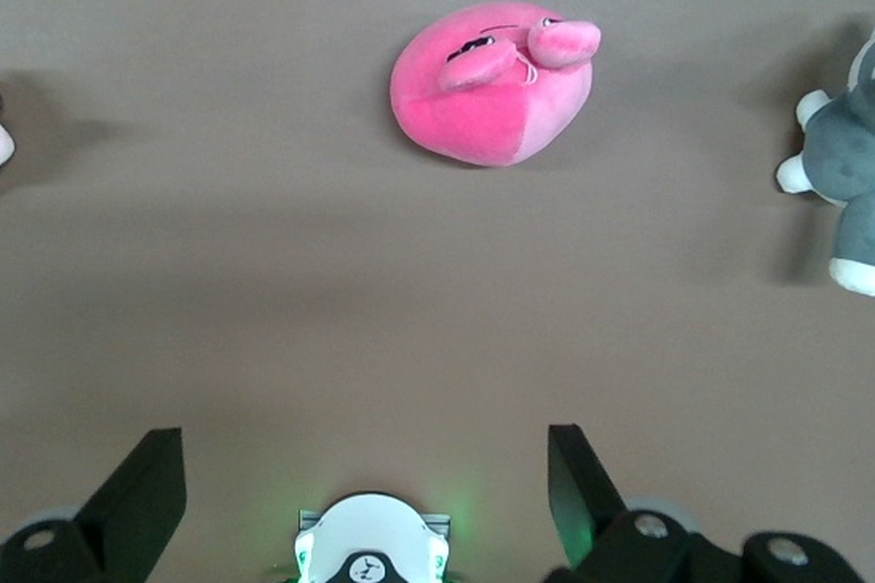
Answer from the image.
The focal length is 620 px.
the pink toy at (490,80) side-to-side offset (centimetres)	8 right
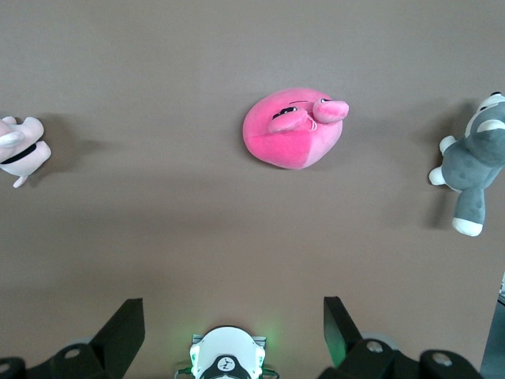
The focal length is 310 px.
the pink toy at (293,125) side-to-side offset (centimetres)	8 right
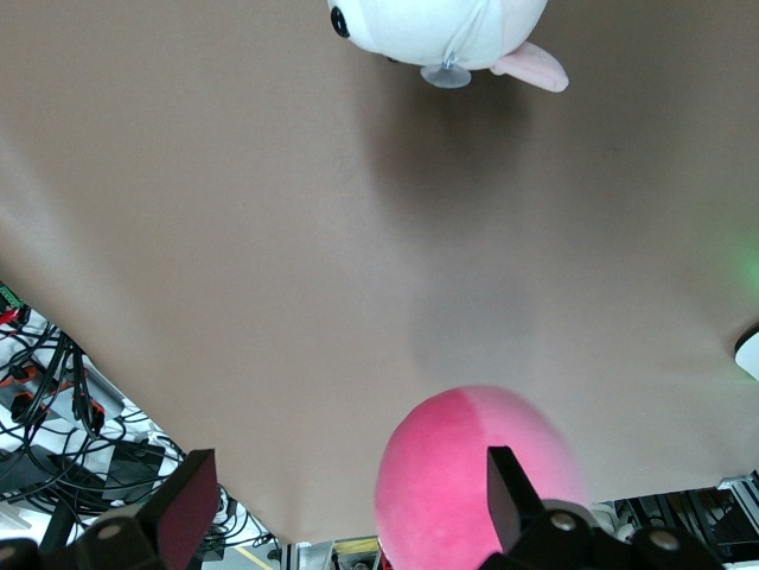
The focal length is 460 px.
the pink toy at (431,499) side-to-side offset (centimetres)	4 right
